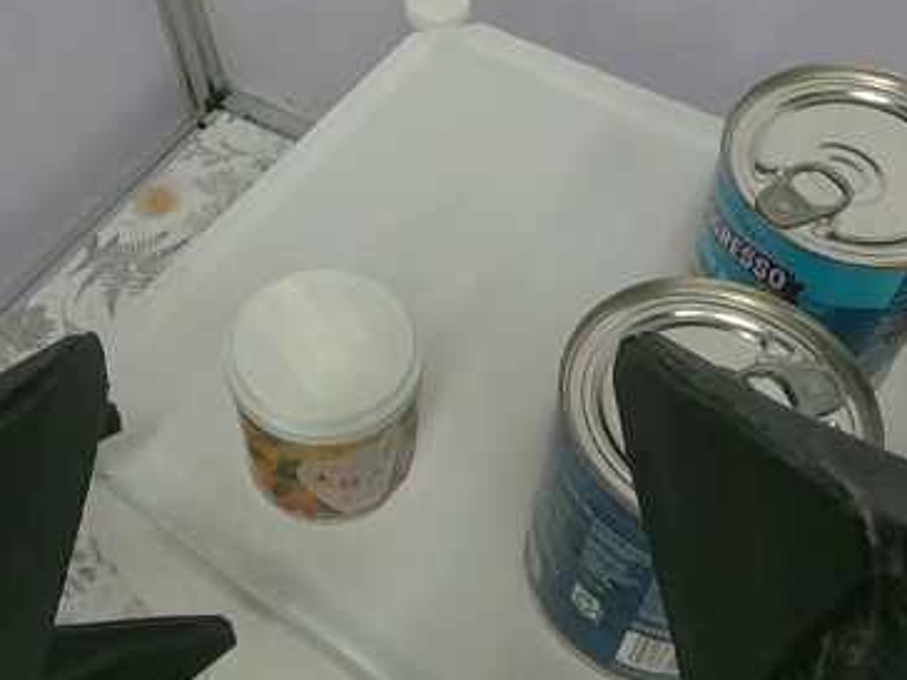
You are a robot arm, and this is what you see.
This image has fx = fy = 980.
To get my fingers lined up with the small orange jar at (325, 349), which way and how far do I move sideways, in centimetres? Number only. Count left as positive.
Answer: +1.3
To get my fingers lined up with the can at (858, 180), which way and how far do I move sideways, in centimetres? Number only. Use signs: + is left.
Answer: -16.0
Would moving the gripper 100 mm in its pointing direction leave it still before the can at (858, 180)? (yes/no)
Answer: yes
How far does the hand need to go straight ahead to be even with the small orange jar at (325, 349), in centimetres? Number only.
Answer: 9.2
